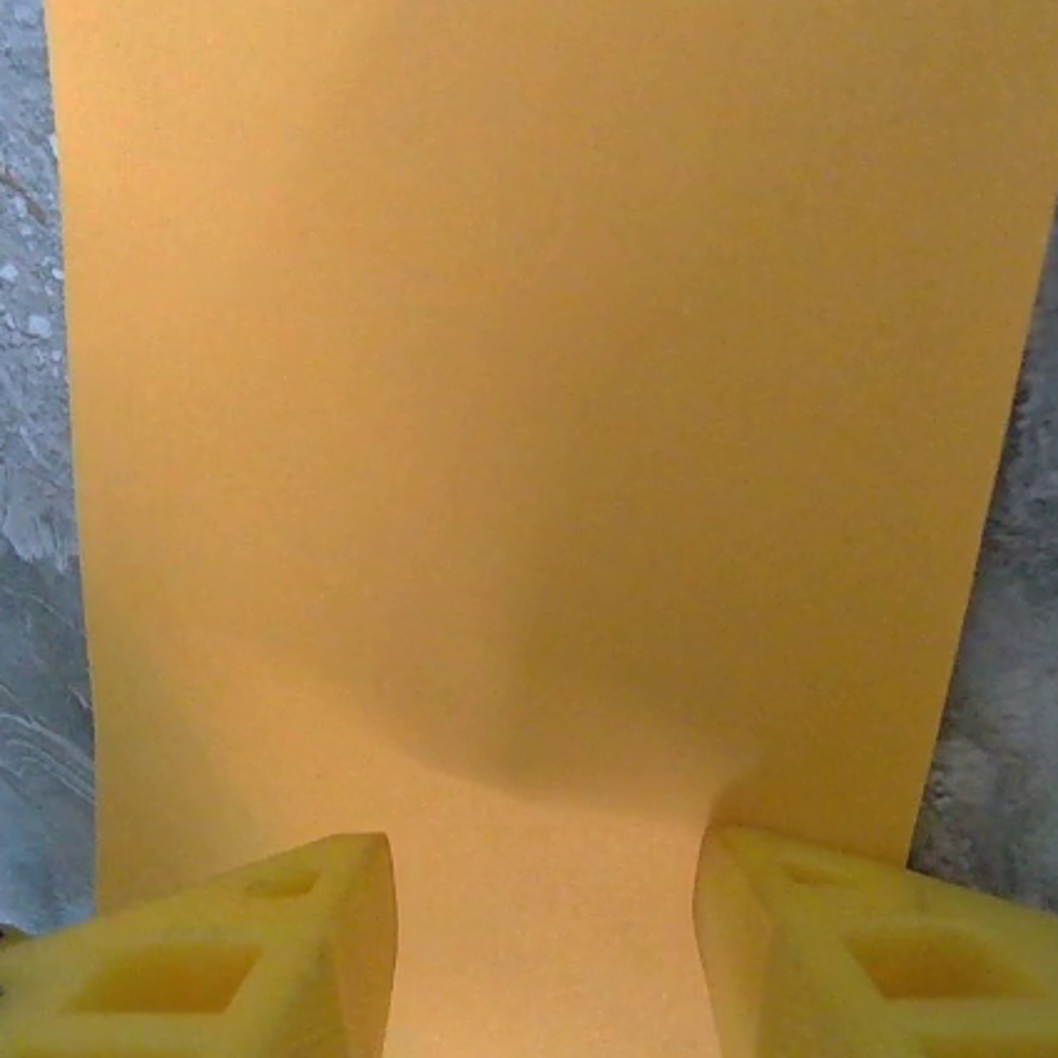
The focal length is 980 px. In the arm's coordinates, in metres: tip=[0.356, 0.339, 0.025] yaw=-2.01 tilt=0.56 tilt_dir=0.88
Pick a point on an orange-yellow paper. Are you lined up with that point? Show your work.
Orange-yellow paper: pixel (551, 270)
Spot straight below the gripper: (586, 841)
Error right in the image ≈ -0.002 m
Error up in the image ≈ 0.056 m
Image right, in the arm's axes = (cos(yaw), sin(yaw)) = (cos(-2.01), sin(-2.01)) = (-0.425, -0.905)
Image up, in the arm's axes = (-sin(yaw), cos(yaw)) = (0.905, -0.425)
Move = error right * image right + error up * image up = -0.002 * (-0.425, -0.905) + 0.056 * (0.905, -0.425) = (0.052, -0.022) m
Target = tip + move = (0.356, 0.339) + (0.052, -0.022) = (0.408, 0.317) m
Distance to move = sqrt(0.052^2 + (-0.022)^2) = 0.056 m
Lined up (within 0.02 m)? 0.056 >= 0.02, so no
